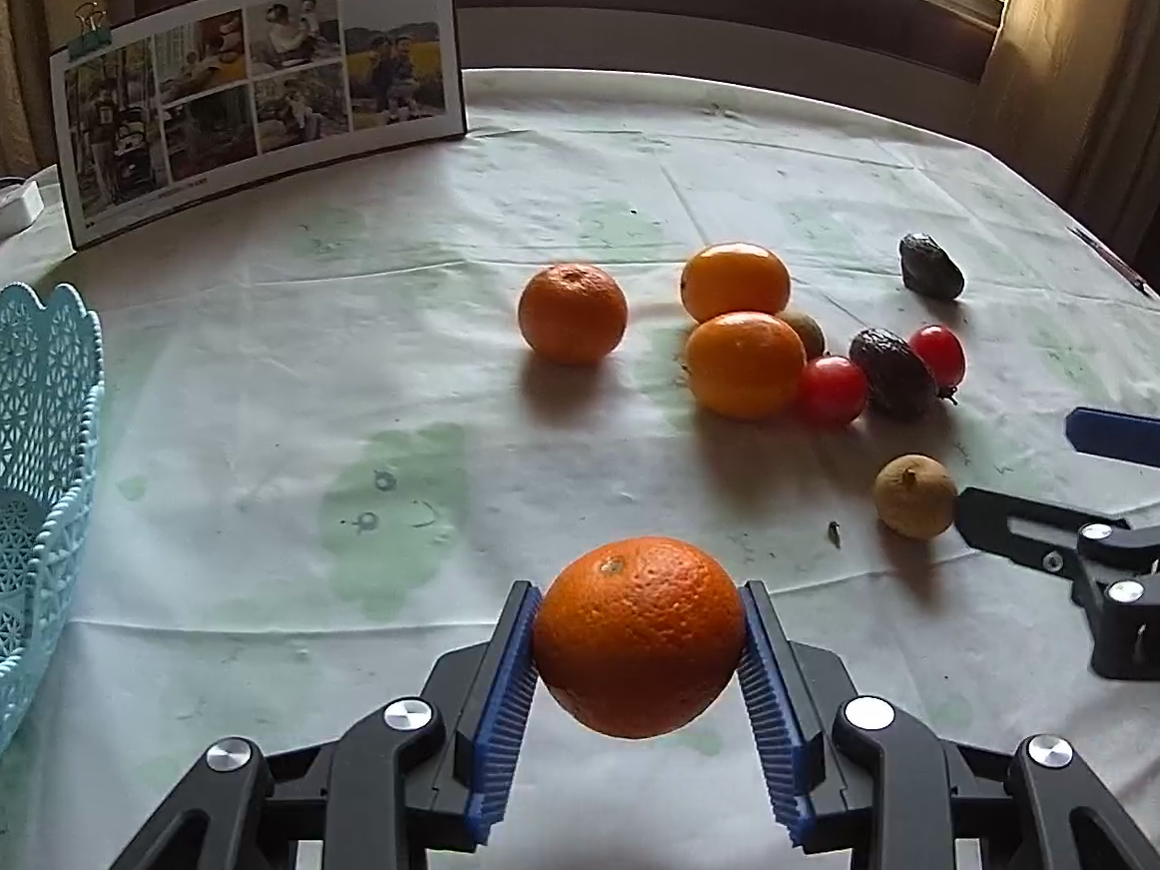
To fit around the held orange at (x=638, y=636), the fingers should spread 38mm.
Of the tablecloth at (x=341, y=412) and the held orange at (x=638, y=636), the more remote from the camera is the tablecloth.
